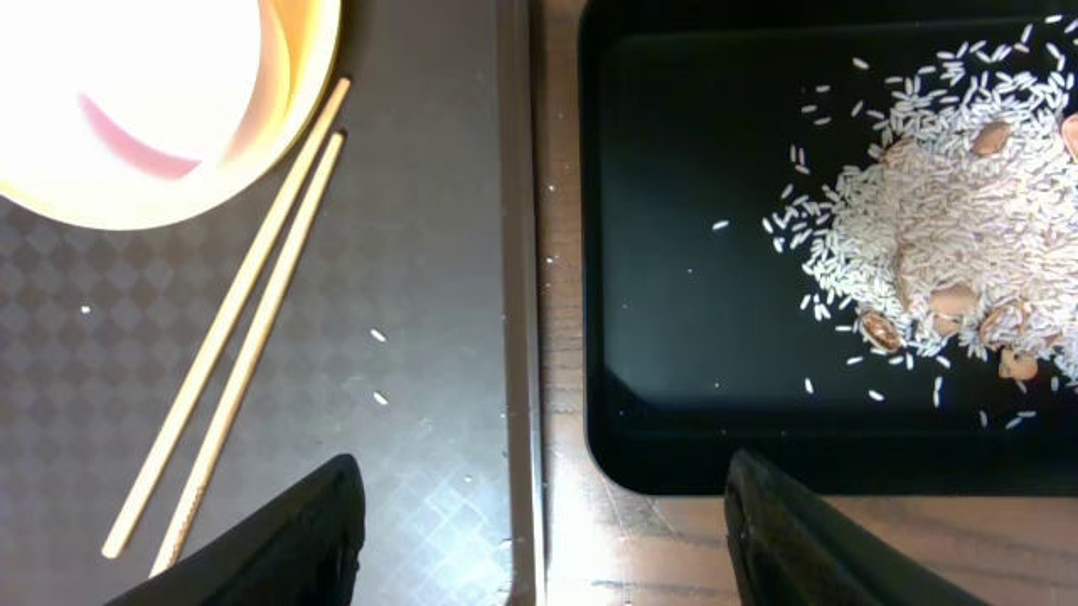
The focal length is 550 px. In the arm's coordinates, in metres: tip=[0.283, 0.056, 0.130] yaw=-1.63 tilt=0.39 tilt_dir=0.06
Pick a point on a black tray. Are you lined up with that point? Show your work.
Black tray: pixel (701, 69)
Spot straight below the gripper: (550, 366)
Error right in the picture ≈ 0.060 m
Error up in the picture ≈ 0.123 m
Picture right, in the arm's axes = (cos(yaw), sin(yaw)) = (cos(-1.63), sin(-1.63)) = (-0.059, -0.998)
Picture up, in the arm's axes = (-sin(yaw), cos(yaw)) = (0.998, -0.059)
Move = error right × picture right + error up × picture up = 0.060 × (-0.059, -0.998) + 0.123 × (0.998, -0.059) = (0.119, -0.067) m
Goal = tip + move = (0.283, 0.056) + (0.119, -0.067) = (0.402, -0.011) m
Distance to move = √(0.119² + (-0.067)²) = 0.137 m
Lined up (within 0.02 m)? 0.137 ≥ 0.02, so no
